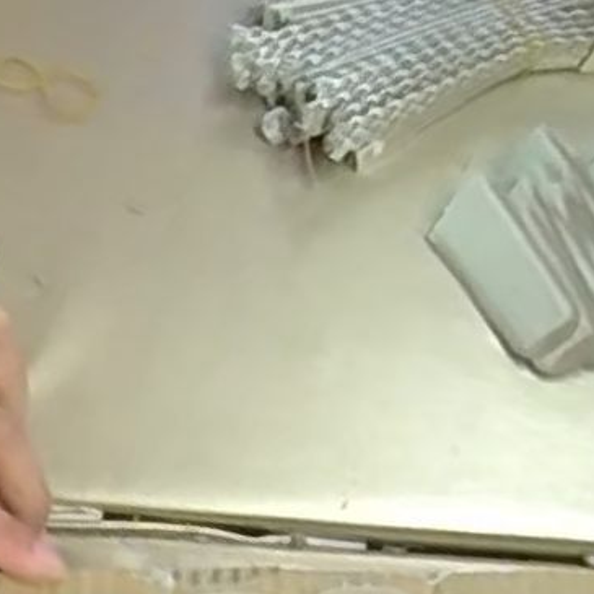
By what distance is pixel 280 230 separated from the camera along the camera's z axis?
1.445 ft

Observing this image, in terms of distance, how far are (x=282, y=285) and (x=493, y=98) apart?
12.8 cm

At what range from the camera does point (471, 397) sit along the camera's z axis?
0.416 metres

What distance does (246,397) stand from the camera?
40.5cm

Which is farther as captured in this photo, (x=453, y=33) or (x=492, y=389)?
(x=453, y=33)

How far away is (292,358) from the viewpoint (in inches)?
16.30

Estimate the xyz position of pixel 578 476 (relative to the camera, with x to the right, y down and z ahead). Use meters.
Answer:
(0.099, 0.063, 0.408)

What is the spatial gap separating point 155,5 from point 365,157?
0.424ft

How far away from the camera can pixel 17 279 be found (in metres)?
0.417

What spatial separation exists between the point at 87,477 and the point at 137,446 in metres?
0.021

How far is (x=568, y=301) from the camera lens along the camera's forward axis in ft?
1.352

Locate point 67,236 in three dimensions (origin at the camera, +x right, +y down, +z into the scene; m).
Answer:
(-0.090, -0.024, 0.429)

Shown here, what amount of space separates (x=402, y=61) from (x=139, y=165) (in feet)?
0.378

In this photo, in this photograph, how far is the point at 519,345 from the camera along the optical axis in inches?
16.54

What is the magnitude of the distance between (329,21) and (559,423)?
0.608ft

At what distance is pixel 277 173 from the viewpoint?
0.453m

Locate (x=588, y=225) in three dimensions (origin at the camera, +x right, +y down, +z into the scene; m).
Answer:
(0.109, -0.027, 0.426)

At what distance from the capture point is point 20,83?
0.461 meters

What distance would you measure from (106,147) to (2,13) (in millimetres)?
91
